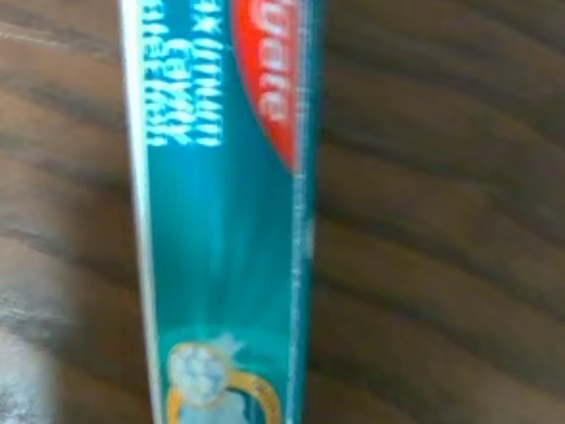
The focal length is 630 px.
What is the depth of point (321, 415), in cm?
9.4
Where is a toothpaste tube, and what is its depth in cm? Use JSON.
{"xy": [220, 20], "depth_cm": 6.1}
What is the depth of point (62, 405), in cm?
9.5
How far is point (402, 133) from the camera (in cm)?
8.7
